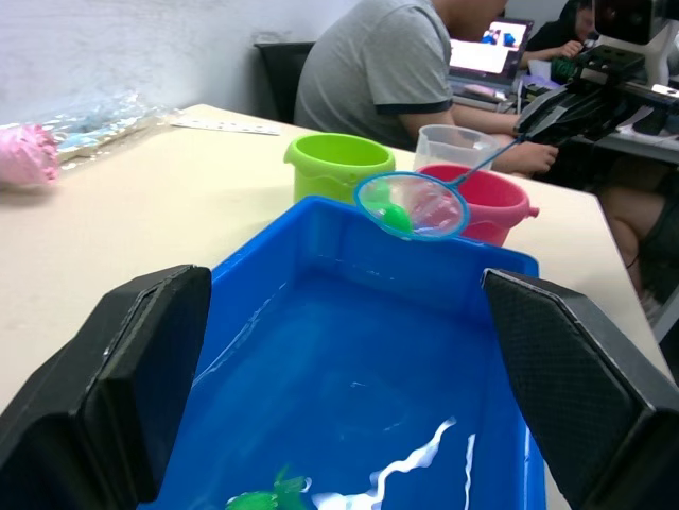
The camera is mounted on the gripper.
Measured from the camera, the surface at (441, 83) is 35.3 in away.
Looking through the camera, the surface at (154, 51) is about 30.2 in away.
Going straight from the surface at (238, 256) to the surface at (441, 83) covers 30.3 in.
